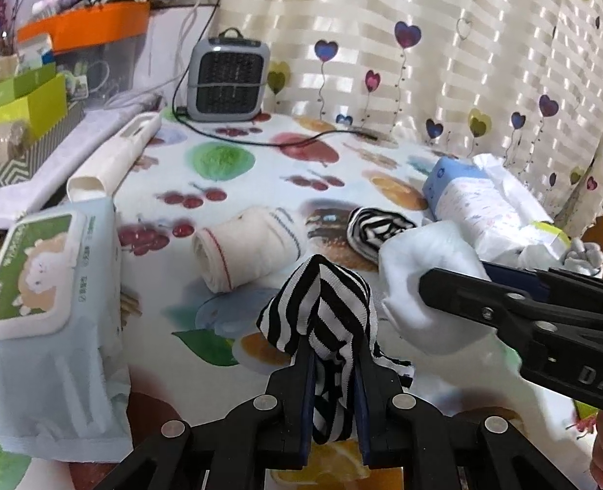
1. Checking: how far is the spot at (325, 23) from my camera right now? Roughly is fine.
Roughly 46 cm from the viewpoint.
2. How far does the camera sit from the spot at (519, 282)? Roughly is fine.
I'd say 13 cm.
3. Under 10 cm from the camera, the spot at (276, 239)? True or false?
False.
